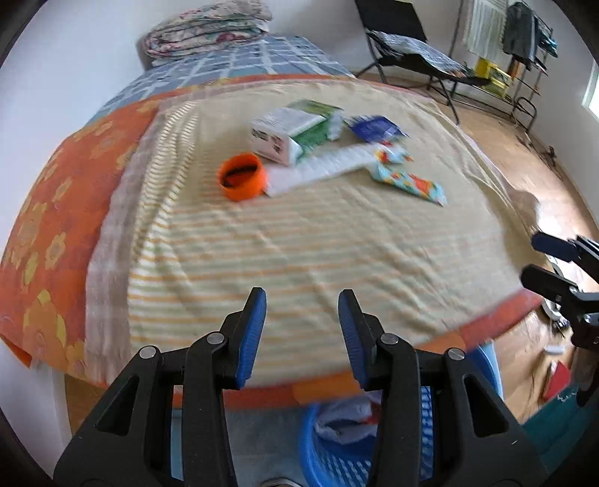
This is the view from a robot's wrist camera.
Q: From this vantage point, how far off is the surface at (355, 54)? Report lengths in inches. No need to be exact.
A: 54 inches
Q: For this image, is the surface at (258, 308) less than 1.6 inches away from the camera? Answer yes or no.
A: No
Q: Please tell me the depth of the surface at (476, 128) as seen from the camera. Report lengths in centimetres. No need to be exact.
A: 113 centimetres
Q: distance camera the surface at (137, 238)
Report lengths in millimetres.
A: 185 millimetres
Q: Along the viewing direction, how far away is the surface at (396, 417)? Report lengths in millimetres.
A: 42 millimetres
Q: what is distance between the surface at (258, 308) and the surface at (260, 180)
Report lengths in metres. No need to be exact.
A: 0.14 metres
